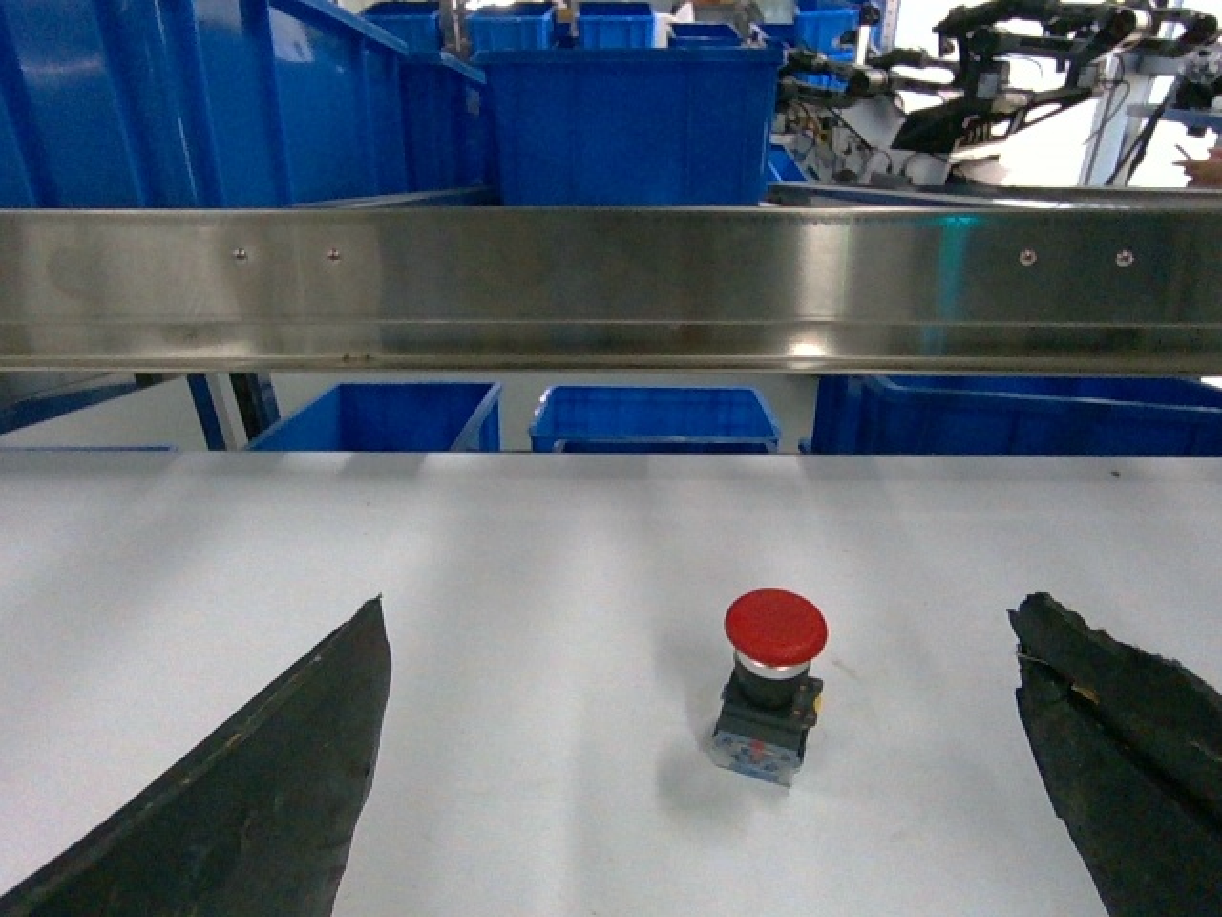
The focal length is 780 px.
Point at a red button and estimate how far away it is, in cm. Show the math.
Pixel: (774, 625)
Edges: (726, 627), (825, 627)
Apparent span = 825 - 726 = 99 px
Actual span ~ 3.7 cm
Distance from the camera = focal length * actual span / apparent span = 780 * 3.7 / 99 = 29.2 cm
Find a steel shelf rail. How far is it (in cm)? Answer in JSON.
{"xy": [558, 285], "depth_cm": 44.9}
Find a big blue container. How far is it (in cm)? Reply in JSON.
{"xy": [867, 415], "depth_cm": 83.0}
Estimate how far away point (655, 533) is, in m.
0.46
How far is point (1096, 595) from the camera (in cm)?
41.4
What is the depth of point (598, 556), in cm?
44.4
